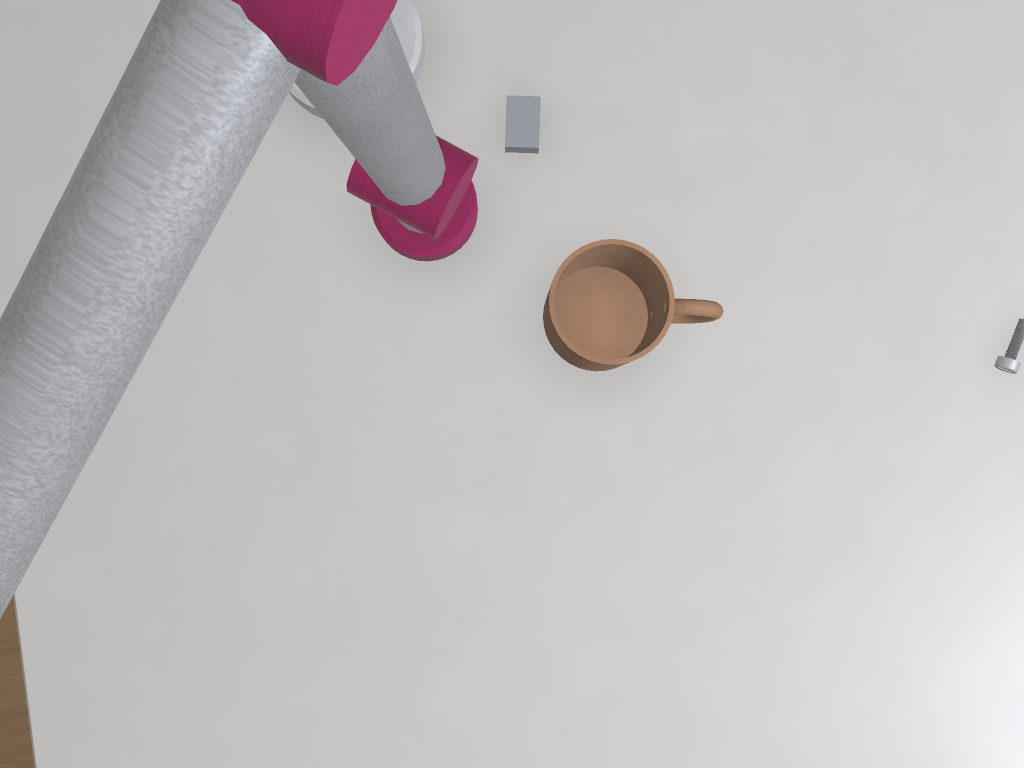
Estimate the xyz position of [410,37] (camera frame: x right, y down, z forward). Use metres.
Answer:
(-0.066, -0.225, 0.810)

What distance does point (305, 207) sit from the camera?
2.761 feet

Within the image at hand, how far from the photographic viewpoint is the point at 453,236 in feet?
2.646

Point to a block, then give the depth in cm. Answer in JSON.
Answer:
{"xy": [522, 124], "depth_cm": 82.6}

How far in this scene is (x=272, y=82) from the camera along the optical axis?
1.086ft

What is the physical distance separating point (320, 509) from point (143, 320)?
0.496m

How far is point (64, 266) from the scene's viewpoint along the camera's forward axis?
1.117 ft

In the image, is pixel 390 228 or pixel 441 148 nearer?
pixel 441 148

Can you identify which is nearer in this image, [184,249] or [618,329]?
[184,249]

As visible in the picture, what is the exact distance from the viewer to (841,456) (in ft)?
2.755

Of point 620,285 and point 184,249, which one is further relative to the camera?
point 620,285

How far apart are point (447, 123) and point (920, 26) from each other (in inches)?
12.92

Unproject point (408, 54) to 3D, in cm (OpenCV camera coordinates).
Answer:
(-6.7, -21.4, 80.9)

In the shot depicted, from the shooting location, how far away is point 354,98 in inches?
16.91

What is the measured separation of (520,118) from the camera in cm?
82.6

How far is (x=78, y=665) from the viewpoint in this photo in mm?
833

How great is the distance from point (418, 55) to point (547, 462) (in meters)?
0.281

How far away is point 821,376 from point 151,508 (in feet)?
1.507
